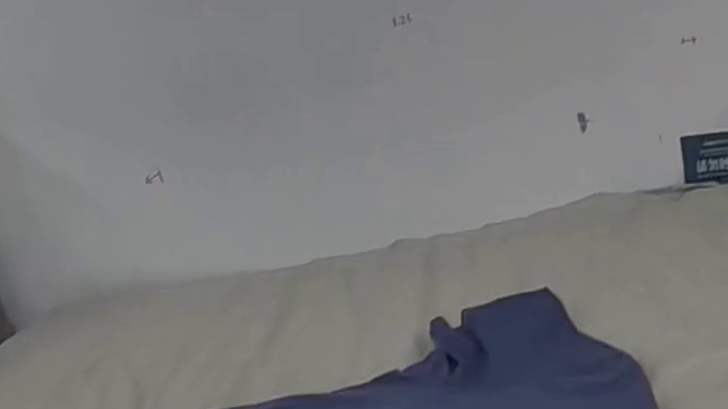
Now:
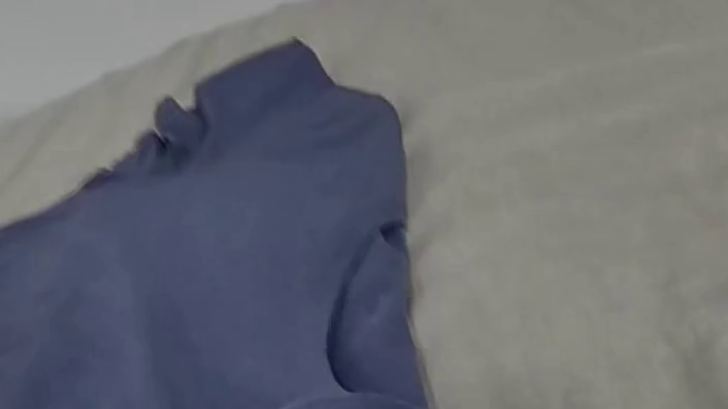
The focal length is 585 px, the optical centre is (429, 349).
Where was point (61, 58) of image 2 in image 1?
[278, 232]
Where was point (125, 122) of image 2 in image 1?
[383, 321]
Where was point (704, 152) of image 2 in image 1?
out of view
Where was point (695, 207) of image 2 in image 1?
out of view
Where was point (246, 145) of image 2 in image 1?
[528, 377]
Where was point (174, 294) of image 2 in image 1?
out of view
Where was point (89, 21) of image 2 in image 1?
[310, 206]
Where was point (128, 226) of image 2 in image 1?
out of view
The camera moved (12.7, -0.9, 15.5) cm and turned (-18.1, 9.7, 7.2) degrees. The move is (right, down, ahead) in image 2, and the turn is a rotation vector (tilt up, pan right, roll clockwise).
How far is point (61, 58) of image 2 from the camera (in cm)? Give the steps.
Match in image 1: (278, 232)
Lens distortion: too large to triangulate
Depth ≈ 92.2 cm
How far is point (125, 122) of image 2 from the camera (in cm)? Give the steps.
Match in image 1: (383, 321)
Lens distortion: too large to triangulate
Depth ≈ 57.4 cm
